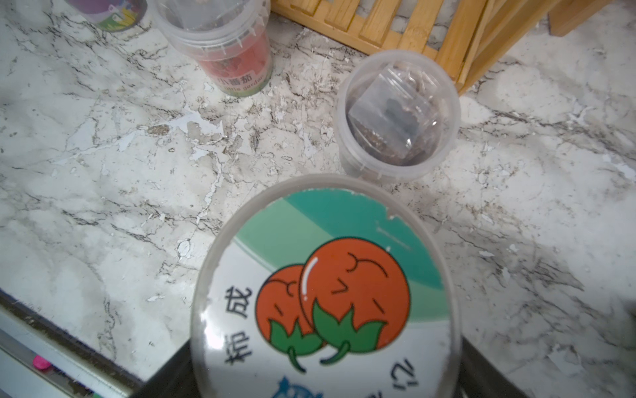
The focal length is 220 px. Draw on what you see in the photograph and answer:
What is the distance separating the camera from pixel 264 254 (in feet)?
0.226

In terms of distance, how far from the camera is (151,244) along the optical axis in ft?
0.564

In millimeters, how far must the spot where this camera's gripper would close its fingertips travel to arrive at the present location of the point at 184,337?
130

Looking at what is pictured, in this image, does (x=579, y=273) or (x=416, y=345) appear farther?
(x=579, y=273)

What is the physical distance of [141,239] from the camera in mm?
172

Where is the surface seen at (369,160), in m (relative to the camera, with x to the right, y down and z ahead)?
(0.027, -0.019, 0.120)

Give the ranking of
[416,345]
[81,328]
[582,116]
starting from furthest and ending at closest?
[582,116]
[81,328]
[416,345]

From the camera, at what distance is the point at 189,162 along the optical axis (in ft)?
0.593

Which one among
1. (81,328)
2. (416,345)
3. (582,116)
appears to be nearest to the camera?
(416,345)

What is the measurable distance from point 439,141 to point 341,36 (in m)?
0.121

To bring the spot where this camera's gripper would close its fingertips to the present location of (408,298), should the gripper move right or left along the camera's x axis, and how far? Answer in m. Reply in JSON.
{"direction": "right", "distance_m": 0.026}

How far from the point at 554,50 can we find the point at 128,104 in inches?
14.86

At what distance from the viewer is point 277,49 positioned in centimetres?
19.5

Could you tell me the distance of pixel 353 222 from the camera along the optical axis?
0.071 metres

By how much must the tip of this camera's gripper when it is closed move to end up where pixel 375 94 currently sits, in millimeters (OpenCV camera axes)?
(31, -106, 32)

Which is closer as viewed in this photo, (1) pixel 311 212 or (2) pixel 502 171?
(1) pixel 311 212

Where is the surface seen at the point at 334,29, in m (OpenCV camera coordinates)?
(0.012, -0.126, 0.179)

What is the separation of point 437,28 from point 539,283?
0.215m

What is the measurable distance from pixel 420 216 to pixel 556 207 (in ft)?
0.374

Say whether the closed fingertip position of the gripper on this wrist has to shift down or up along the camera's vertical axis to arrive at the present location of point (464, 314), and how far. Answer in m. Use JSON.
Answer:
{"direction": "down", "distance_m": 0.033}

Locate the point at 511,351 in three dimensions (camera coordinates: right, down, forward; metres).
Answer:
(0.145, 0.108, 0.168)

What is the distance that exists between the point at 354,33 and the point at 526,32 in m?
0.109

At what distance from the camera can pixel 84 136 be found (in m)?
0.182

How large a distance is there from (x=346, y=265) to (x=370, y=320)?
0.052 feet

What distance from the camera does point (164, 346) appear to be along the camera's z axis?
0.163 meters

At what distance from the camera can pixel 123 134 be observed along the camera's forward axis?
18.3cm
